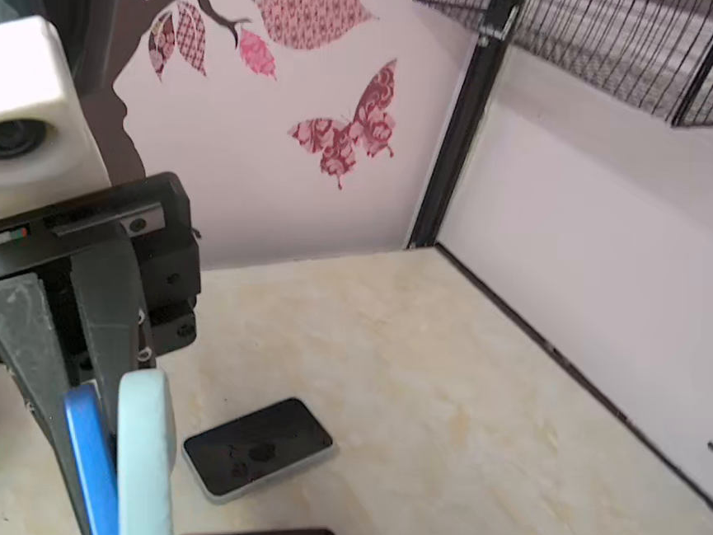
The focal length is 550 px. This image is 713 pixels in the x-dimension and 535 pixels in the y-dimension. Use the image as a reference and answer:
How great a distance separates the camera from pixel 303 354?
0.695m

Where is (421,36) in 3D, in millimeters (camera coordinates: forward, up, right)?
(846, 303, 78)

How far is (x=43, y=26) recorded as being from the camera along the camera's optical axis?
0.106 m

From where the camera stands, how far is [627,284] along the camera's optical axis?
2.586ft

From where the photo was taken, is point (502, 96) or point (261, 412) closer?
point (261, 412)

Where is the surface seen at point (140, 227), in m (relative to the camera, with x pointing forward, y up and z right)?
(0.185, 0.014, -0.076)

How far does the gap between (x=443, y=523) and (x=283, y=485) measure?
0.491 feet

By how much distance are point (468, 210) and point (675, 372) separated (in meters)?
0.348

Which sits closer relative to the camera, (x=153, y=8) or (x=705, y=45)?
(x=153, y=8)

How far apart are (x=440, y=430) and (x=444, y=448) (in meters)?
0.023

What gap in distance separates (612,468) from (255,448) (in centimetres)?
38.5

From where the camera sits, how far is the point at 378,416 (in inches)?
25.49

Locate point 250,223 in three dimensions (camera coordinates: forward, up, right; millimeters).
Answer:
(860, 65, -170)

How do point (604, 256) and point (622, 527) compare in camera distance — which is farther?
point (604, 256)

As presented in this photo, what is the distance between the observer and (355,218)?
0.966m

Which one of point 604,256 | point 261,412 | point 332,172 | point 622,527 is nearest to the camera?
point 261,412

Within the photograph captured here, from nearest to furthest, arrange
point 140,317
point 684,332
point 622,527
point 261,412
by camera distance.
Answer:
point 140,317, point 261,412, point 622,527, point 684,332

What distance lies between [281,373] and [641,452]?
0.398 meters

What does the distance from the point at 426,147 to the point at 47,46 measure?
88.1cm

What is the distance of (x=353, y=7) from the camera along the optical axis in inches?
30.21

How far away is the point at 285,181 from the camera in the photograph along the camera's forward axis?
85.4 cm

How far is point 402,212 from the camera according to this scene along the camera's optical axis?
3.316 ft

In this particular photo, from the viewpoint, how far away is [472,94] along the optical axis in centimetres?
92.2
